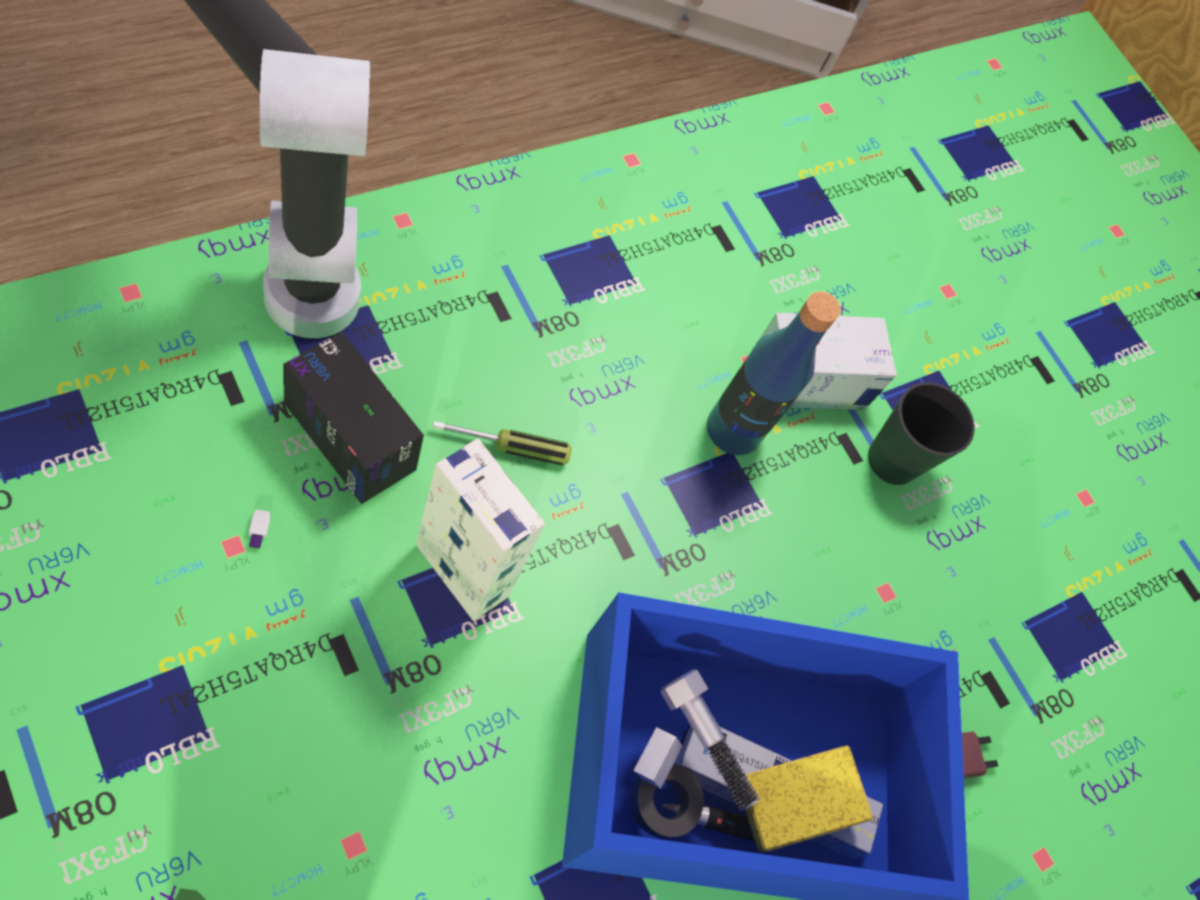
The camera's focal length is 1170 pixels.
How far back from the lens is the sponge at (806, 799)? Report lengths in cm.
95.5 cm

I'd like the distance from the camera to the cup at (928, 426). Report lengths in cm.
119.4 cm

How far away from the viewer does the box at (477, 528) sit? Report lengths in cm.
90.8 cm

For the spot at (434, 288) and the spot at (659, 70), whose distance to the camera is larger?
The spot at (659, 70)

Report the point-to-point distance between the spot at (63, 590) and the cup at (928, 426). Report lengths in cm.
82.2 cm

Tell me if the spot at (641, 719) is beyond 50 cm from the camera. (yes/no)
Yes

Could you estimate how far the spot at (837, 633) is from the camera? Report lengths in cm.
98.3 cm

